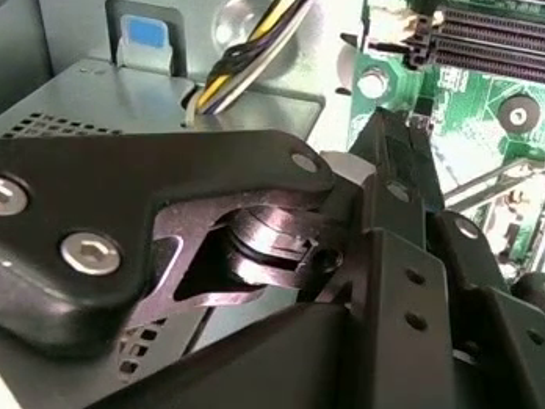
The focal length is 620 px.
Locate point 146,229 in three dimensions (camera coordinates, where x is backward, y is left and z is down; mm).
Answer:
(-86, 17, 4)

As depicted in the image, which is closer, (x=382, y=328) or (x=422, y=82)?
(x=382, y=328)

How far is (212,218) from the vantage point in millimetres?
105

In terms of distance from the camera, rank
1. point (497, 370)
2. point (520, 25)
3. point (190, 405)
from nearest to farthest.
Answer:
point (190, 405) < point (497, 370) < point (520, 25)

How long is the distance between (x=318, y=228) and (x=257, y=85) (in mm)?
98

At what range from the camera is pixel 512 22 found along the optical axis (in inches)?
6.27

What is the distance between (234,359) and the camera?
75 millimetres

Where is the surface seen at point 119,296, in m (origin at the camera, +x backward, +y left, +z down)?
(-0.075, 0.018, 0.011)

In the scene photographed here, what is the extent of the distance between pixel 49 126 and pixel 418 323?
0.135 m

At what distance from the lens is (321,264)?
0.407ft

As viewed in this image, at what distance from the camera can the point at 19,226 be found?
0.249 ft

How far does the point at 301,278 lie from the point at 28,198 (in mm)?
56

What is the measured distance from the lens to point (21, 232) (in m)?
0.075

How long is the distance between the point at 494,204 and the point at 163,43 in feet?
0.388

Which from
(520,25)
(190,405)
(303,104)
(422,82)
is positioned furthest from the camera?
(303,104)

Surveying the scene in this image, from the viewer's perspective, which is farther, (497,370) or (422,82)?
(422,82)

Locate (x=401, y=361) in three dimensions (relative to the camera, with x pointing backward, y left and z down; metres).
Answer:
(-0.077, -0.016, 0.020)

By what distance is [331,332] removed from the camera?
0.284ft

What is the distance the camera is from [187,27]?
0.677ft

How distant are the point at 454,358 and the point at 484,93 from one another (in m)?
0.103

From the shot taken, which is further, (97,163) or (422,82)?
(422,82)

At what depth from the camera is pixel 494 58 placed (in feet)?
0.542

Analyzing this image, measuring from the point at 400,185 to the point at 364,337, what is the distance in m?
0.059
